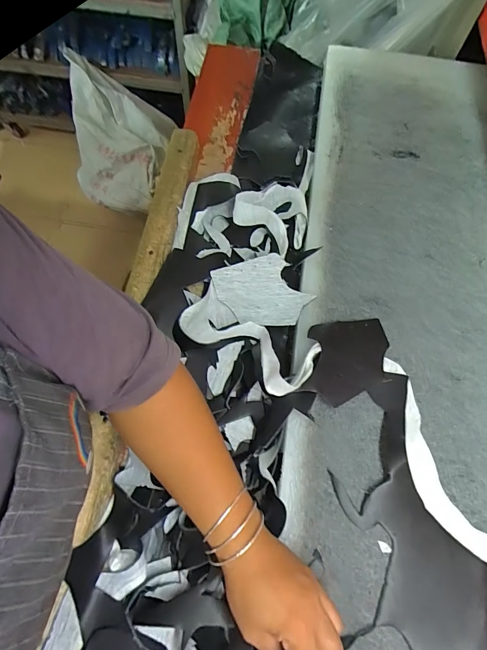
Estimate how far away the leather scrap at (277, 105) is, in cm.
65.9
